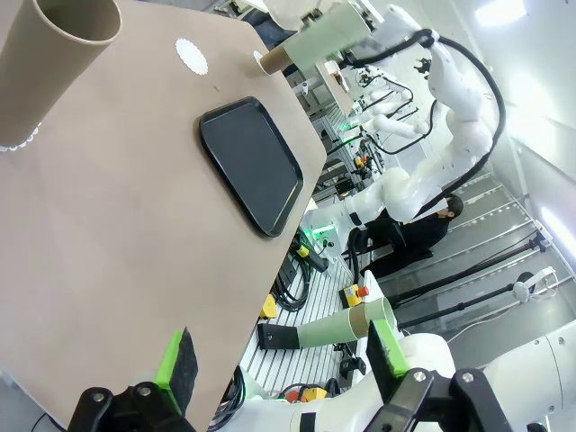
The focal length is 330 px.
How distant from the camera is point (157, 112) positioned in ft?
1.473

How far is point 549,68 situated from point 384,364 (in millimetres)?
3569

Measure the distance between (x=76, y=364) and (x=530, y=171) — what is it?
4688 mm

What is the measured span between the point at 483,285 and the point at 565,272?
1.021 m

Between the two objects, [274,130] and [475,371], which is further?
[274,130]

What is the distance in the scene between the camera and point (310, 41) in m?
0.580

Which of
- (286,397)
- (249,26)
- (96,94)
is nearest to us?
(96,94)

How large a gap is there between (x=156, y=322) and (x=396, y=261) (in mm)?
2965

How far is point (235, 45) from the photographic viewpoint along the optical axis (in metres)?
0.832

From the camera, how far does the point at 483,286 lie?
315.8 cm

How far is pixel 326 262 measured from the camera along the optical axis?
1062 mm

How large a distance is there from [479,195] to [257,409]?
16.540ft

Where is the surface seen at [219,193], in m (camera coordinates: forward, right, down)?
(0.518, -0.109, -0.041)

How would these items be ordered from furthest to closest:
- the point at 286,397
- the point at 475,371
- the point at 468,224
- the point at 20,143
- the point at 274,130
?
the point at 468,224 → the point at 274,130 → the point at 286,397 → the point at 20,143 → the point at 475,371

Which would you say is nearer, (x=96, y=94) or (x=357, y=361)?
(x=96, y=94)

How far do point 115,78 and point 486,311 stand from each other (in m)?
3.563

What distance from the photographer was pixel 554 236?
2949mm

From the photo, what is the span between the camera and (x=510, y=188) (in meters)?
4.148

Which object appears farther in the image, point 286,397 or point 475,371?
point 286,397

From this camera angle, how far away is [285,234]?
662 mm

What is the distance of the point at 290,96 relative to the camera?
1.090 metres

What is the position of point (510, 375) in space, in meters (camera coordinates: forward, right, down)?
(0.295, 0.272, 0.190)

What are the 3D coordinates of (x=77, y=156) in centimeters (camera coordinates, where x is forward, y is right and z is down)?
(30.3, -22.9, -6.9)
